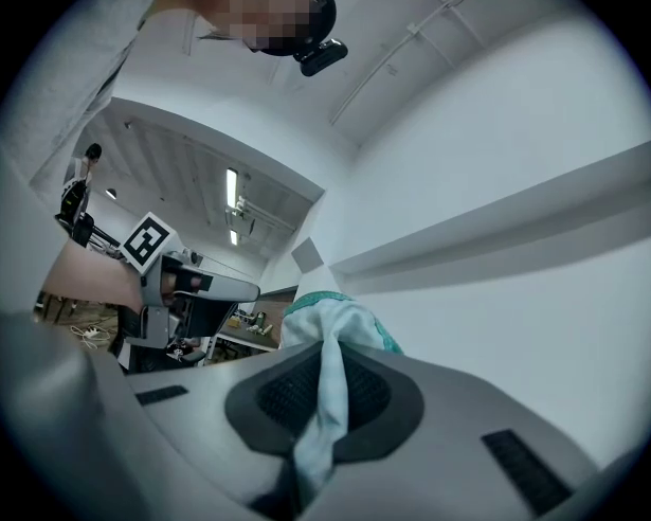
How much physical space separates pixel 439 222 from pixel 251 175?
302.4 centimetres

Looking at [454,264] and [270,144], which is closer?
[454,264]

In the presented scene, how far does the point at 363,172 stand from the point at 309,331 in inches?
59.16

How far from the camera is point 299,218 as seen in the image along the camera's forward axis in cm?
330.2

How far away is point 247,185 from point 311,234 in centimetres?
262.2

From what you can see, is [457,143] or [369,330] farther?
[457,143]

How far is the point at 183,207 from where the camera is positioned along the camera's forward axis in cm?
439.3

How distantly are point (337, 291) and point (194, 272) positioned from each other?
91.5cm

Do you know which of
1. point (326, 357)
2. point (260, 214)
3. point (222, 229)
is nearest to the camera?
point (326, 357)

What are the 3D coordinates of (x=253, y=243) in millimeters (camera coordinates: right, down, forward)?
(-2239, -543, 4718)

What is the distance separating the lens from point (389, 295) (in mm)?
722

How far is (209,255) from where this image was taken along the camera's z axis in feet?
15.72

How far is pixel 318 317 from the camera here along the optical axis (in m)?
0.11

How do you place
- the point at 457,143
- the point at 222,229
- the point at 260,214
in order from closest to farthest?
the point at 457,143 < the point at 260,214 < the point at 222,229

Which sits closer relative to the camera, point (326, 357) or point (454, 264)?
point (326, 357)

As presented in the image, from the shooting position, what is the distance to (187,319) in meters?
0.18

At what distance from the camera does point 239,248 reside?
17.461 ft

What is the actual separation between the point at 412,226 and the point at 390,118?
160.5 centimetres

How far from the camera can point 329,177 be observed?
139.1cm

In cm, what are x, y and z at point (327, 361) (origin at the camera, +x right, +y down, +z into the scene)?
(0.1, 6.3, 8.9)

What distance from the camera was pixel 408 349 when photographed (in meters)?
0.51

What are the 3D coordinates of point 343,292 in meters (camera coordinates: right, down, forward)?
(0.119, 0.215, 1.043)

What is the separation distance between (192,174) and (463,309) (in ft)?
16.51
